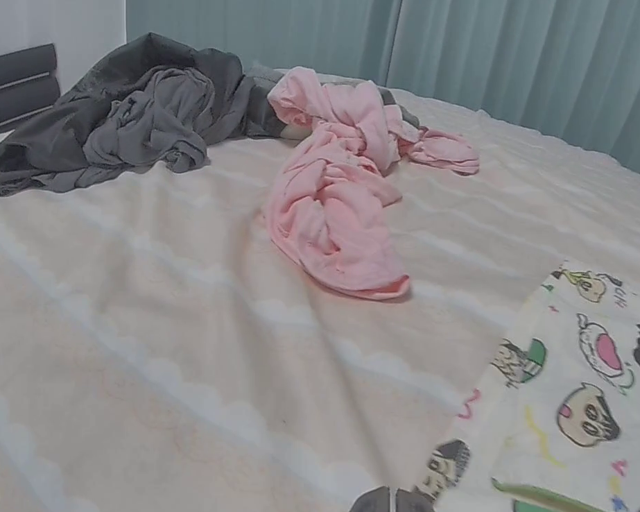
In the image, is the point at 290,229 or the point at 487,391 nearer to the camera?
the point at 487,391

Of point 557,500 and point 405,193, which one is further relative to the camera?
point 405,193

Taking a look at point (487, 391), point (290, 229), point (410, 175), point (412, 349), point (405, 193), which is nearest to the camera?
point (487, 391)

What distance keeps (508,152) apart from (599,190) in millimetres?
199

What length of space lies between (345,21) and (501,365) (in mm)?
1594

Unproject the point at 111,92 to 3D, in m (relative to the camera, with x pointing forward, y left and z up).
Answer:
(0.403, 0.254, 0.199)

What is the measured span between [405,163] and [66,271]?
1.352 feet

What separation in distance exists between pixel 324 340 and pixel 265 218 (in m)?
0.14

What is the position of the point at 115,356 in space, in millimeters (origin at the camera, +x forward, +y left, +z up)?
(187, 116, -52)

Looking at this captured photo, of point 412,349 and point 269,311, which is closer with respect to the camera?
point 412,349

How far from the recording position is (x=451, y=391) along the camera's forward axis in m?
0.17

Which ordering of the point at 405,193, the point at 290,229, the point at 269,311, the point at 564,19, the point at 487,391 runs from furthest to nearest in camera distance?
the point at 564,19, the point at 405,193, the point at 290,229, the point at 269,311, the point at 487,391

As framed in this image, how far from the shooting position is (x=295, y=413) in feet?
0.53

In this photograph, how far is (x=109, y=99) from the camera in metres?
0.40

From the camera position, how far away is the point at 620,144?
1.08 meters

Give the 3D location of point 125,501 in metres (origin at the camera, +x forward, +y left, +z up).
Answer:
(0.121, 0.085, -0.096)

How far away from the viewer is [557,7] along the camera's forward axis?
1.00 metres

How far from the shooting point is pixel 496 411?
0.518 ft

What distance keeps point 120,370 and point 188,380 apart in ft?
0.13

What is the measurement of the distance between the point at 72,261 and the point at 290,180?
184mm

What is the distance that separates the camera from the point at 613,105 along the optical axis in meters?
1.04

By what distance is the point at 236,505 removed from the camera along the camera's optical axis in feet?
0.41

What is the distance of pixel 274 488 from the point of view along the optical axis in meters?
0.13
